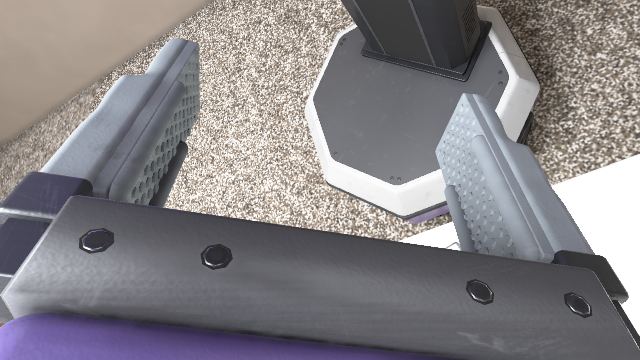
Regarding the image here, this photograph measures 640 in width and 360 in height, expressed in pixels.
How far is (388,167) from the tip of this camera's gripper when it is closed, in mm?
702

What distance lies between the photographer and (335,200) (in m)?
1.149

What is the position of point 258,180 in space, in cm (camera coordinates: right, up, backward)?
(-19.7, -0.2, -127.7)

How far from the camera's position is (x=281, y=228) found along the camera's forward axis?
0.224 ft

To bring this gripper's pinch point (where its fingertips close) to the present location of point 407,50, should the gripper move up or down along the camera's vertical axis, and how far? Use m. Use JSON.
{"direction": "up", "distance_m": 0.230}

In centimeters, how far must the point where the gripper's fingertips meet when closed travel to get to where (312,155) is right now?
106.1

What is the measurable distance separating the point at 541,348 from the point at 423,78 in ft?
2.752

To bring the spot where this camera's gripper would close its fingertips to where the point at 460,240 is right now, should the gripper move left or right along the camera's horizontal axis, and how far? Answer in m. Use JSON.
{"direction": "right", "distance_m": 0.041}

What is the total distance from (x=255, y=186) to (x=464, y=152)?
1169 millimetres

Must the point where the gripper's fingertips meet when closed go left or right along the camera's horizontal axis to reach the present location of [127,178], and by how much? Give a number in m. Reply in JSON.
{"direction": "left", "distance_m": 0.044}

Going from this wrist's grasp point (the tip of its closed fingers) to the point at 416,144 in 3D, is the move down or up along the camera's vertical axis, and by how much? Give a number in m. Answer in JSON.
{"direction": "up", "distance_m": 0.043}

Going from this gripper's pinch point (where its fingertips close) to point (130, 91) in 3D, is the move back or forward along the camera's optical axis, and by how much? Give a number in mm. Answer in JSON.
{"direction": "back", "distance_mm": 45}

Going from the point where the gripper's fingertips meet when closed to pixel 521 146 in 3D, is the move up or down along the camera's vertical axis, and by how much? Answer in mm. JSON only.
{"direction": "down", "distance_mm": 19}

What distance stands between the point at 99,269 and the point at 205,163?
1.381m

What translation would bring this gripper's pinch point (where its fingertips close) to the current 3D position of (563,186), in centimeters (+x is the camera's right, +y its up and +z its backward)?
(15.5, -3.4, -10.9)

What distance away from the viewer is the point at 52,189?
0.248 feet

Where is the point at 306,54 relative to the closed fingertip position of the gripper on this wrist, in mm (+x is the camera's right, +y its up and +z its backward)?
(-47, 376, -1141)

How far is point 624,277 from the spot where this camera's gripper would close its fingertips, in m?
0.216

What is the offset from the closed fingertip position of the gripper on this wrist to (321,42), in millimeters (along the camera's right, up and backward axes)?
(2, 409, -1125)

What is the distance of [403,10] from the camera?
654mm
